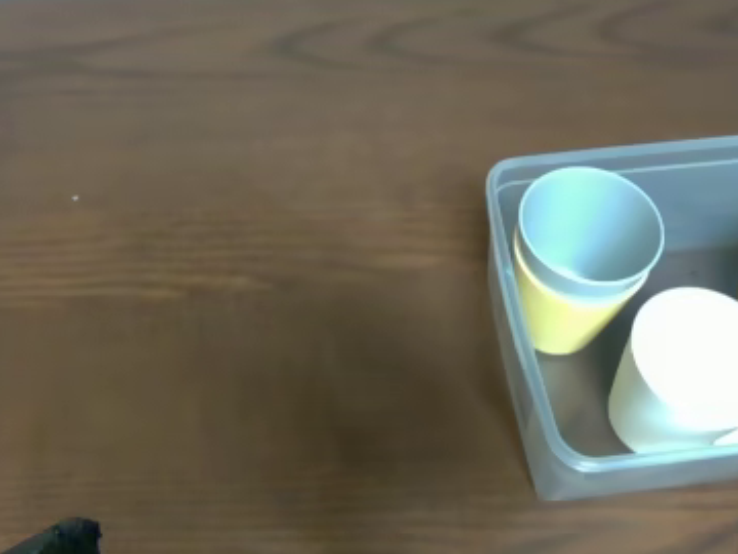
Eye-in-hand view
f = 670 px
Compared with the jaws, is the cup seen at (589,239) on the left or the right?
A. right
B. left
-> A
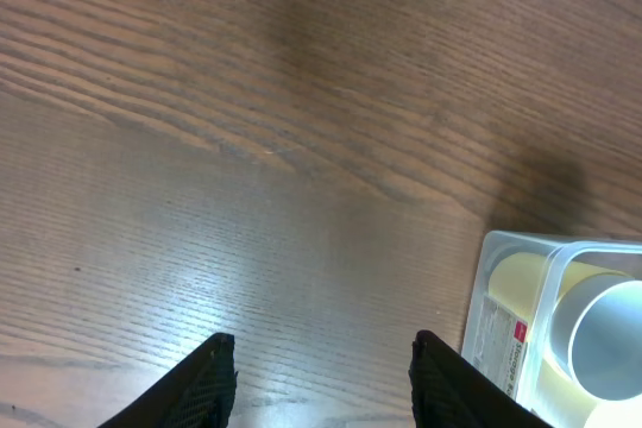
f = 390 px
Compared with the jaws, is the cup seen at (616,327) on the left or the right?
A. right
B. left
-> A
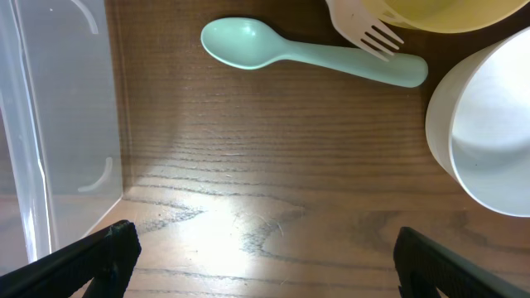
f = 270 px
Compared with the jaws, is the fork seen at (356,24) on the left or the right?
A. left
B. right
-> B
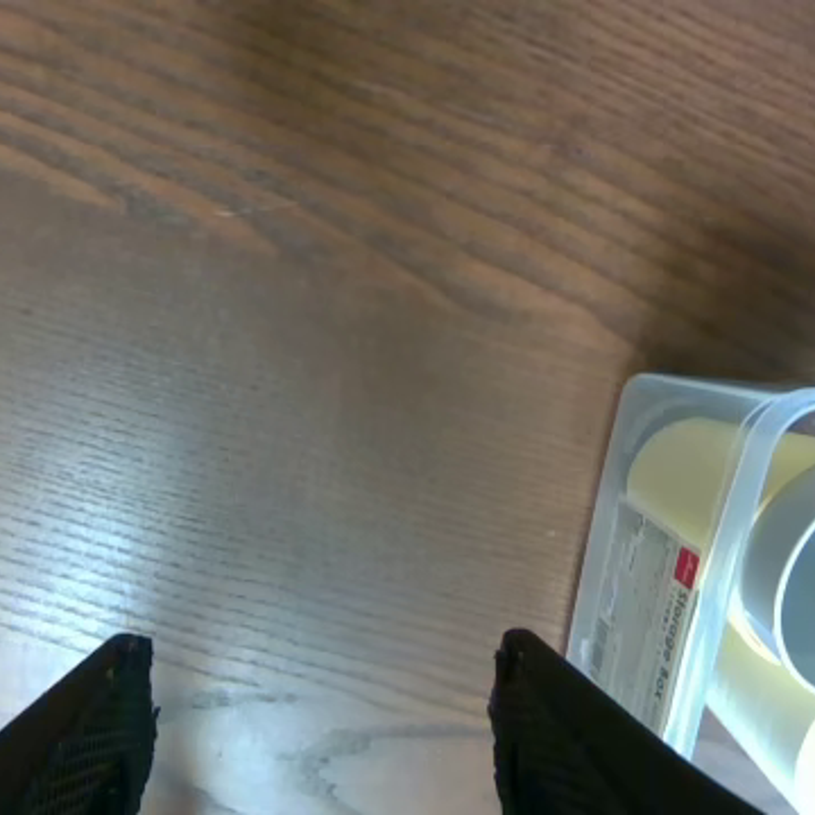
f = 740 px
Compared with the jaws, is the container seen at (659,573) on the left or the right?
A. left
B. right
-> B
